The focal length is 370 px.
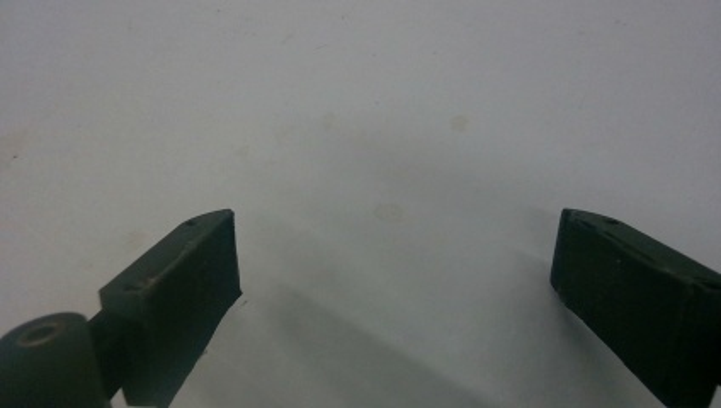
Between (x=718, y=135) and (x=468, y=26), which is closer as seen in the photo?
(x=718, y=135)

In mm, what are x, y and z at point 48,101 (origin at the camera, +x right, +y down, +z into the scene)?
(-144, -47, 170)

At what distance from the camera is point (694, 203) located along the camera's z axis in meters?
0.106

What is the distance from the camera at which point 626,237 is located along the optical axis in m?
0.072

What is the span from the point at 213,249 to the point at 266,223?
1.68 inches

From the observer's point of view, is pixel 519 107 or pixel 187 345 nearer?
pixel 187 345

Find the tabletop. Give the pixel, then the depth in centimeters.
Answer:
(459,124), 13.0 centimeters

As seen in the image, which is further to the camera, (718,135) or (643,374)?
(718,135)

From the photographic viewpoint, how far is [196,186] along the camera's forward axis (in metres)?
0.133

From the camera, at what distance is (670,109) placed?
0.398 feet

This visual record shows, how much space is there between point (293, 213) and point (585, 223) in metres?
0.083

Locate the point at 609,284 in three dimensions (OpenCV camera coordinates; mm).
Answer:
(49, 16, 72)

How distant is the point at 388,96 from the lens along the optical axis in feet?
0.462

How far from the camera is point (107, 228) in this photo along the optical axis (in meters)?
0.130

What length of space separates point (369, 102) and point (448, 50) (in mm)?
40

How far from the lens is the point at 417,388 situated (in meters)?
0.094

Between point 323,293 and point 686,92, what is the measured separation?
0.450ft

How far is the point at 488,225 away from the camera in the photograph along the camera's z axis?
11.2cm
